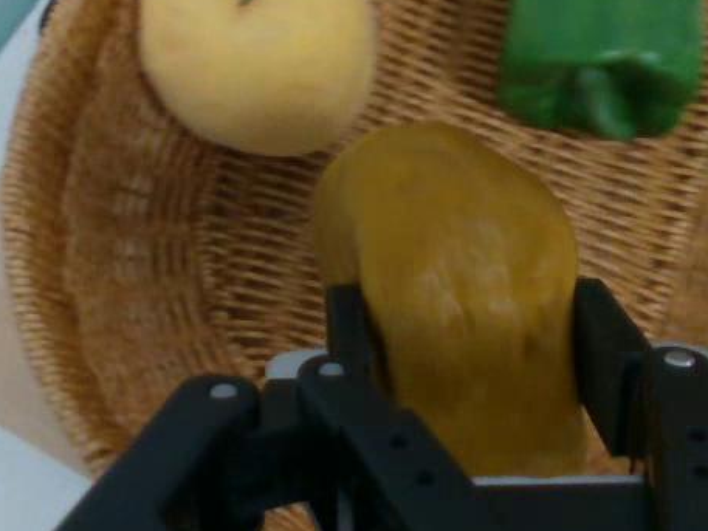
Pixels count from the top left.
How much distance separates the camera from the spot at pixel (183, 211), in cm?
around 34.0 cm
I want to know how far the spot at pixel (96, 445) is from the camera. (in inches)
around 10.7 in
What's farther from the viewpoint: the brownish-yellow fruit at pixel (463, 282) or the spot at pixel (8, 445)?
the spot at pixel (8, 445)
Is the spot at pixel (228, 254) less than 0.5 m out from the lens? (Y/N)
Y
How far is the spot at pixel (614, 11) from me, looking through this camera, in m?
around 0.292 m
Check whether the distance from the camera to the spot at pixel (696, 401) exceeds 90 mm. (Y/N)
Y
